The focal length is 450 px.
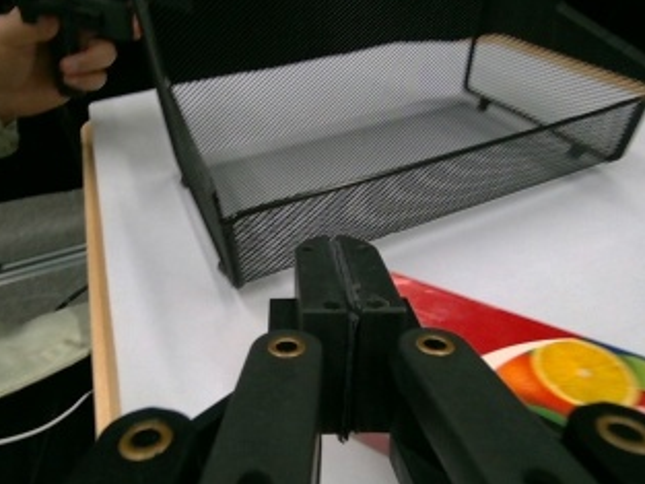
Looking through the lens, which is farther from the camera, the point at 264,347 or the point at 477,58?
the point at 477,58

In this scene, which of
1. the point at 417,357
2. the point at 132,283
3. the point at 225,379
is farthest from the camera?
the point at 132,283

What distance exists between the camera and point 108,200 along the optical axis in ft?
1.11

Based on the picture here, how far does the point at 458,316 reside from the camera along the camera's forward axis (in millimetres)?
180

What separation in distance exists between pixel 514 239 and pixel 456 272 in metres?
0.05

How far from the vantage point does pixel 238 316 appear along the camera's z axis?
9.75 inches

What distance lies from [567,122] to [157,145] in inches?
12.76

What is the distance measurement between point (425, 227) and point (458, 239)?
0.02 meters

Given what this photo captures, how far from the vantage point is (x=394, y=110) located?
1.460ft

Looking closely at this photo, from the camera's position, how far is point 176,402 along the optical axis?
0.685ft

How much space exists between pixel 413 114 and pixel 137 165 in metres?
0.26

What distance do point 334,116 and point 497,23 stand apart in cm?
16.1

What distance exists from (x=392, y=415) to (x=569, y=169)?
319 millimetres

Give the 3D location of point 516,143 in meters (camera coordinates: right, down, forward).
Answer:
(0.116, -0.060, 0.276)

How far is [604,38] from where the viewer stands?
1.061 ft

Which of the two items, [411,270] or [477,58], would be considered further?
[477,58]

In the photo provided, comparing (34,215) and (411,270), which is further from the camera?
(34,215)

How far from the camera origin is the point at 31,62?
1.166 feet

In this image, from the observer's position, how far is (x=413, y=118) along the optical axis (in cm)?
43.1

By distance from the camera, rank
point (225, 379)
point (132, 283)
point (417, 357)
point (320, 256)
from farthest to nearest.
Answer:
point (132, 283)
point (225, 379)
point (320, 256)
point (417, 357)

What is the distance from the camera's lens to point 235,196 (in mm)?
336

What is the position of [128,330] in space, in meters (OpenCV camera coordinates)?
(-0.107, 0.049, 0.242)

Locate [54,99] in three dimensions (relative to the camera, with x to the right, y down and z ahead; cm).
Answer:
(-24.4, -12.9, 39.0)
